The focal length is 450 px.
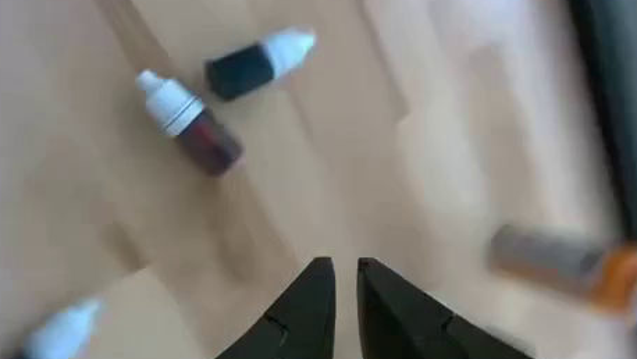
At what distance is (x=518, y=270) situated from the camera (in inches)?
10.72

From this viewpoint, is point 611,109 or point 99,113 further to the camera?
point 611,109

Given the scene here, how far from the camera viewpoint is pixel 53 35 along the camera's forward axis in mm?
170

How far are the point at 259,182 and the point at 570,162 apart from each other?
0.707ft

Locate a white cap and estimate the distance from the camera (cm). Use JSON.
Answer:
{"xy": [287, 49], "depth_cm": 19.3}

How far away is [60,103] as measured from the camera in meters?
0.172

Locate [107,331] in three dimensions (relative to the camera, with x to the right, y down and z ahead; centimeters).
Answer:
(-8.8, 6.4, 18.4)

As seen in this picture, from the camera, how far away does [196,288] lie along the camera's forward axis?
0.650 feet

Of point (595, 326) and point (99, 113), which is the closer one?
point (99, 113)

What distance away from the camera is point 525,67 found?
27.7cm

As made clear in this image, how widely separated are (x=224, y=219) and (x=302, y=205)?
38 millimetres

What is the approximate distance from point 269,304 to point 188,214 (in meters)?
0.058

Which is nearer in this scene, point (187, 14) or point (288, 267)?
point (187, 14)

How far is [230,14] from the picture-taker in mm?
196

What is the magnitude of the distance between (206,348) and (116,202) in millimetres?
77

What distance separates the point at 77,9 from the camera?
6.79 inches

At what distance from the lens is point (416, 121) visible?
239 millimetres

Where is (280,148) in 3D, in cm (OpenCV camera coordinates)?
(-1.8, -1.4, 20.9)
